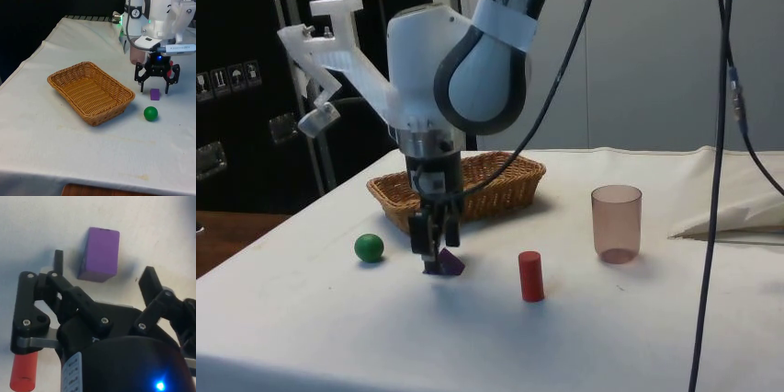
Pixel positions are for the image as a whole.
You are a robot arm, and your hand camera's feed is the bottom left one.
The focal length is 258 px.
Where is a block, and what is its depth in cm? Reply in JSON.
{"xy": [99, 254], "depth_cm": 23.2}
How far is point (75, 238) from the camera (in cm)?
24.4
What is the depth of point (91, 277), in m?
0.255
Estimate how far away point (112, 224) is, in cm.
23.5
